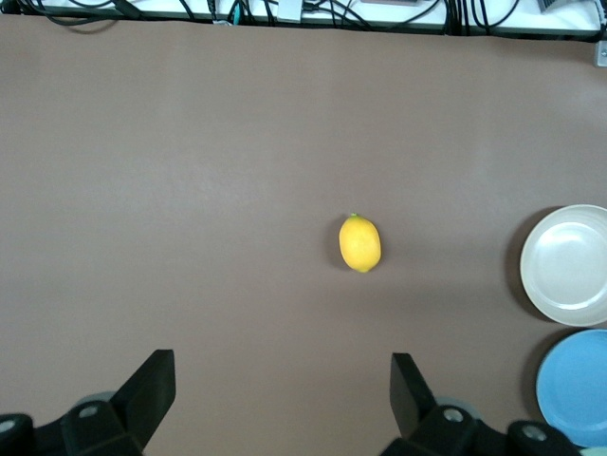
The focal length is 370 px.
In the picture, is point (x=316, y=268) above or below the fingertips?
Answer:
Point (x=316, y=268) appears above the fingertips in the picture.
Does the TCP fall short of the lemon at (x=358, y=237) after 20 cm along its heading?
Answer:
Yep
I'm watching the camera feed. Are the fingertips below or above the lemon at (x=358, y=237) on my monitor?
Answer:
In the photo, the fingertips are below the lemon at (x=358, y=237).
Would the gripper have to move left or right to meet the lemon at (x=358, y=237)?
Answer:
My answer: right.
